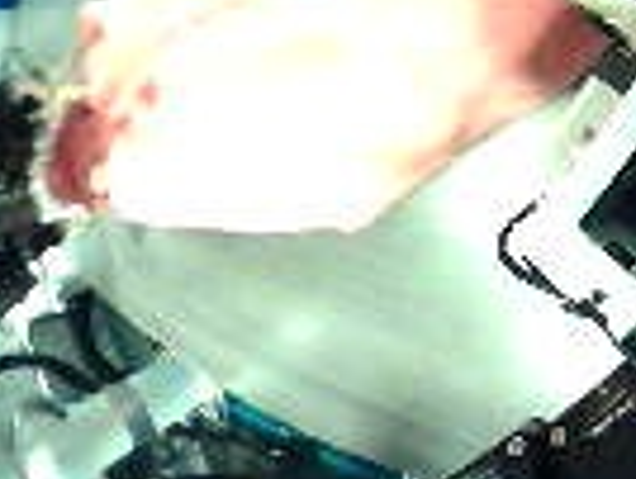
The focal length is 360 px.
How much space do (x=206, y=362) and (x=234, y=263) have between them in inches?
6.14

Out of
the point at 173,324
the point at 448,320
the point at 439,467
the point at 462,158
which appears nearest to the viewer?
the point at 462,158

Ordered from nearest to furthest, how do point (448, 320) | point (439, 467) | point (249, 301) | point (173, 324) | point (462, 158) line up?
1. point (462, 158)
2. point (448, 320)
3. point (439, 467)
4. point (249, 301)
5. point (173, 324)

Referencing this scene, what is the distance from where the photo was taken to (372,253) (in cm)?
22.3

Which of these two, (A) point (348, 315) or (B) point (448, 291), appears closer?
(B) point (448, 291)

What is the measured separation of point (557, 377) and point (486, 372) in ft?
0.142

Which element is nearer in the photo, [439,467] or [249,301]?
[439,467]

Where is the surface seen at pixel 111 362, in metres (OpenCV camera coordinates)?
(-1.075, 0.619, 1.702)

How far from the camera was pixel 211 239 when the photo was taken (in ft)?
1.065

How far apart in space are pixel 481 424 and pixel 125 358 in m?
1.844

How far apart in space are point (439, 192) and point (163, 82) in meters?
0.250

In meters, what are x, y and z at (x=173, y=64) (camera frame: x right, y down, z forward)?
(-0.125, -0.141, 0.274)

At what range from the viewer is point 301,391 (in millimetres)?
306

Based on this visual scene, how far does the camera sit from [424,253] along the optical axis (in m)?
0.200

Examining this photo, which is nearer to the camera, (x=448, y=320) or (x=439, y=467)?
(x=448, y=320)

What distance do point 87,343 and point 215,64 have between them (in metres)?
1.832

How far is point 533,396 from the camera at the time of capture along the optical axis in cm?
17.8

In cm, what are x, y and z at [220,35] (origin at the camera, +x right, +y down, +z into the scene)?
(-7.4, -14.2, 23.4)

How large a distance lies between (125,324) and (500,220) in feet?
5.501

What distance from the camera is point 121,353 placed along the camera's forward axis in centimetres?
167.0

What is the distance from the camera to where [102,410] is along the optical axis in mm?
464

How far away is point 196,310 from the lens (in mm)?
376

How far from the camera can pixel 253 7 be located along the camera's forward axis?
0.692 ft
